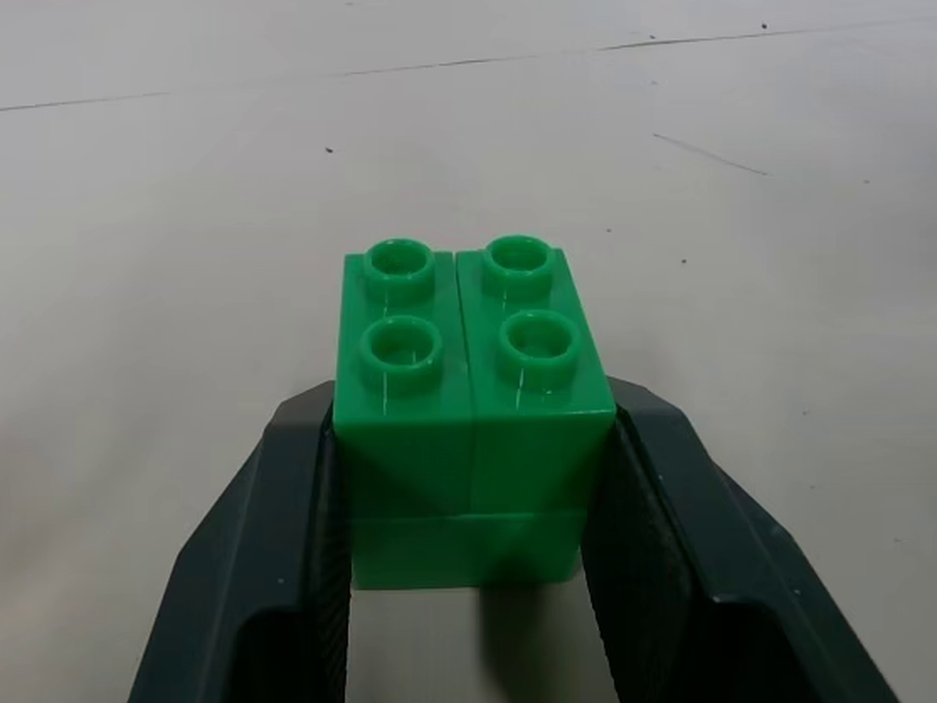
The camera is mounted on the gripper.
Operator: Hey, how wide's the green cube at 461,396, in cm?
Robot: It measures about 3cm.
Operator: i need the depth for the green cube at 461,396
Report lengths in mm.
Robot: Roughly 76mm.
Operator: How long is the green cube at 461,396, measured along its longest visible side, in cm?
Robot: 5cm or so.
